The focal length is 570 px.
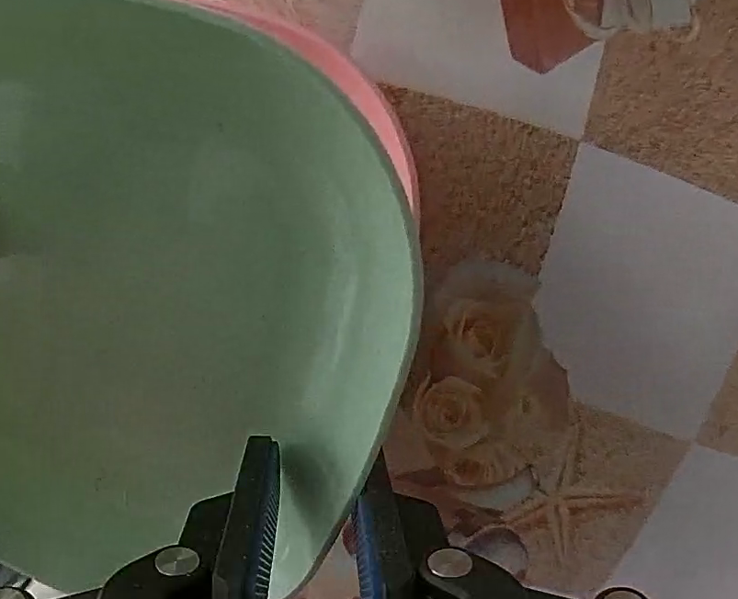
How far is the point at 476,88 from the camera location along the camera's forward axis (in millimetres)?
131

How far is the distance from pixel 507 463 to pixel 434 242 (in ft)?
0.211

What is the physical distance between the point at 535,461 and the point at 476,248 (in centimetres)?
6.1

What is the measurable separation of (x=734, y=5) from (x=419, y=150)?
94 millimetres

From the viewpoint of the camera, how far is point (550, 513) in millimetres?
151

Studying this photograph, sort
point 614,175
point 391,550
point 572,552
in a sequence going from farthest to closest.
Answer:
point 572,552 → point 614,175 → point 391,550

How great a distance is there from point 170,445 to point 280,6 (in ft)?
0.393

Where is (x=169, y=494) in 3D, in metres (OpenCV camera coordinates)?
(-0.052, 0.052, 0.139)

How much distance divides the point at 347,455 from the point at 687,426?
0.315ft

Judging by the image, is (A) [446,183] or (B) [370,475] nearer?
(B) [370,475]

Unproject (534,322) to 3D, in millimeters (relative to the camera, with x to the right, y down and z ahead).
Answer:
(42, 6, 141)

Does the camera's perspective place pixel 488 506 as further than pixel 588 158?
Yes

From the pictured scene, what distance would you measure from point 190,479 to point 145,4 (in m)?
0.114

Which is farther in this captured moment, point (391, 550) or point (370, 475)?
point (370, 475)

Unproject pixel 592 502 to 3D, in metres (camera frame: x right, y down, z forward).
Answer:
(0.065, 0.057, 0.147)

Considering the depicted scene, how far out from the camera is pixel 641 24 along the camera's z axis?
116 mm

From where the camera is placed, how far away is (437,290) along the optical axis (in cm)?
14.5

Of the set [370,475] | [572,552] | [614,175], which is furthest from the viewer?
[572,552]

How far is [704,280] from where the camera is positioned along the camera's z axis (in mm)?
127

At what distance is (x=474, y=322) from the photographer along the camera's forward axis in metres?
0.145

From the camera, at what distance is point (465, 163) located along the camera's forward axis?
5.36 inches

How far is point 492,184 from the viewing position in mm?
136

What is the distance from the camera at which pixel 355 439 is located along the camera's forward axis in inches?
4.20
